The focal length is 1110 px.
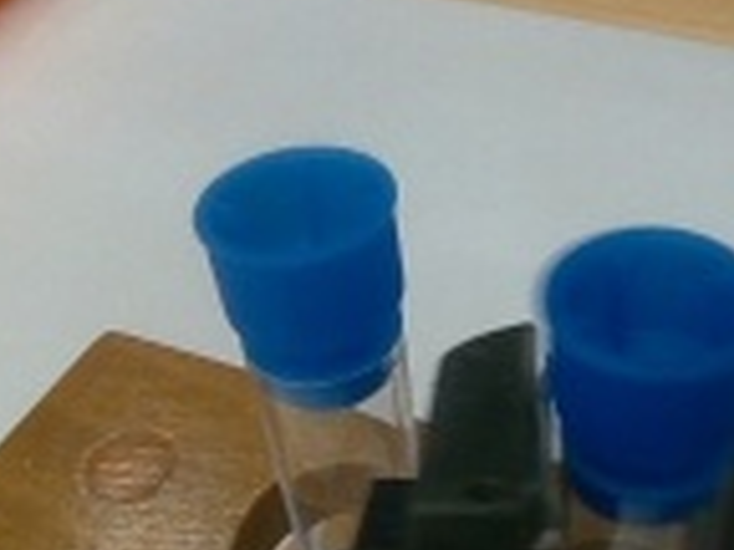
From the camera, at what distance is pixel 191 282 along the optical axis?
0.928 feet

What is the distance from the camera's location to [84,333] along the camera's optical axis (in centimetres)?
27.7

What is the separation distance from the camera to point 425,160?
0.300 meters

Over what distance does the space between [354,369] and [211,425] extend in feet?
0.132

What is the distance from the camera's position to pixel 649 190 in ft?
0.899

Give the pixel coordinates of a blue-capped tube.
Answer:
(654, 364)

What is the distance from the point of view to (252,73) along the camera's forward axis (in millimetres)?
348

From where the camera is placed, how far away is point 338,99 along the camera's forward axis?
32.9 centimetres

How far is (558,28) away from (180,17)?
0.126 metres

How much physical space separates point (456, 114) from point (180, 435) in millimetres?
200

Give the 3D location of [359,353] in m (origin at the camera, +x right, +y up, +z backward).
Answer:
(0.000, -0.007, -0.095)

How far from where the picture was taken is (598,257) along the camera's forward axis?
0.235 feet

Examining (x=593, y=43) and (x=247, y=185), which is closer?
(x=247, y=185)

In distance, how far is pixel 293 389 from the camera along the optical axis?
9.8cm

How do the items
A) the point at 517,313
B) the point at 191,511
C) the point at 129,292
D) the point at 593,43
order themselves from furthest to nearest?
the point at 593,43 → the point at 129,292 → the point at 517,313 → the point at 191,511

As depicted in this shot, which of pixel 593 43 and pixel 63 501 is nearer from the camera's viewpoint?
pixel 63 501

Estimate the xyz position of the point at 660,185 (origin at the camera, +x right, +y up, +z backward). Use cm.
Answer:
(7.4, 2.2, -27.5)
